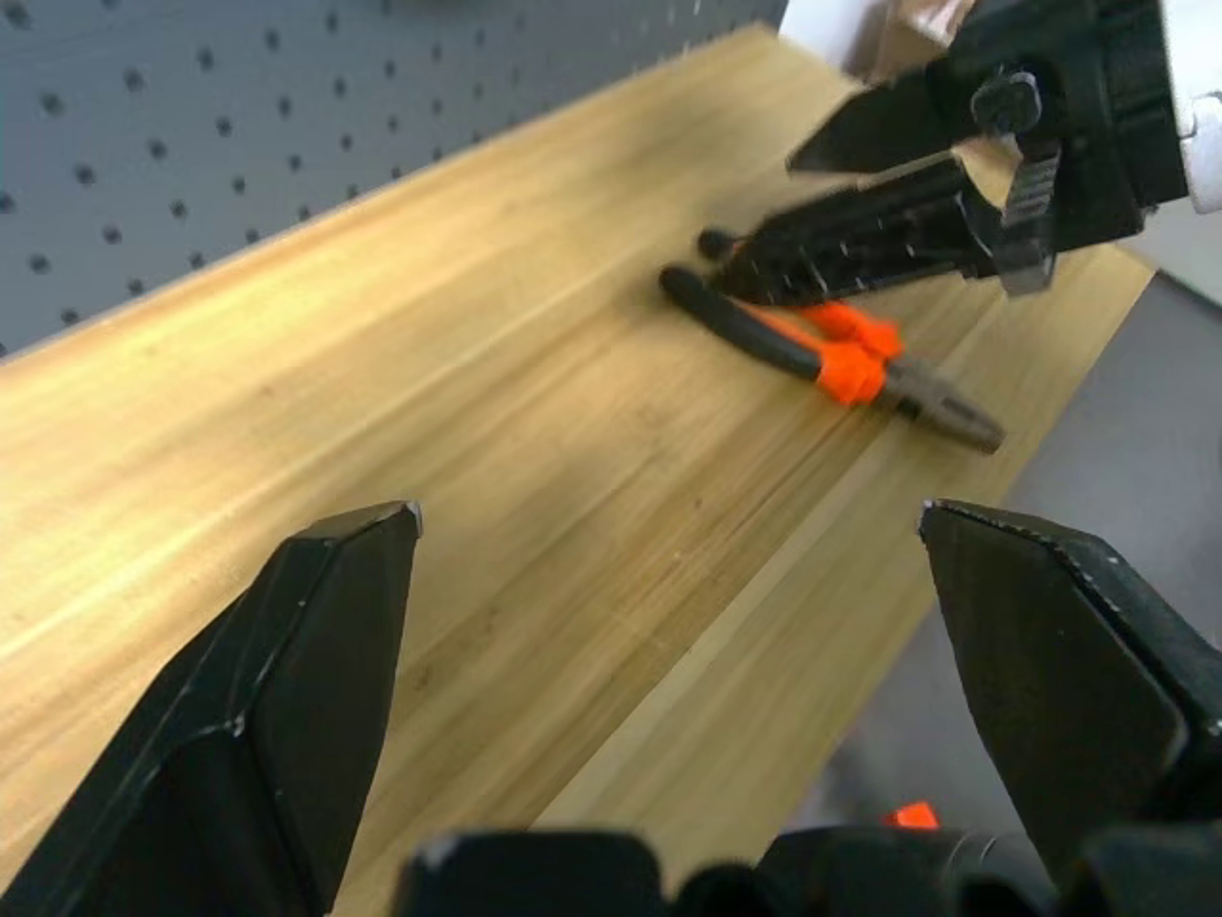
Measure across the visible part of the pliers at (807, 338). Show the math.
Actual span ≈ 14.3 cm
Edges: (661, 279), (979, 409)
Span in the image = √((979 − 661)² + (409 − 279)²) = 344 px
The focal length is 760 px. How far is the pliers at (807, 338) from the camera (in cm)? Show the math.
Depth = focal length × actual span / span in the image = 760 × 14.3 / 344 = 31.6 cm
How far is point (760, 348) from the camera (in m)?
0.314
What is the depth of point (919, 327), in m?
0.354
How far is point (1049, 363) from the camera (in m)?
0.357
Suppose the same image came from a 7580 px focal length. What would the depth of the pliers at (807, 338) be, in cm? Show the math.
Depth = focal length × actual span / span in the image = 7580 × 14.3 / 344 = 315.1 cm
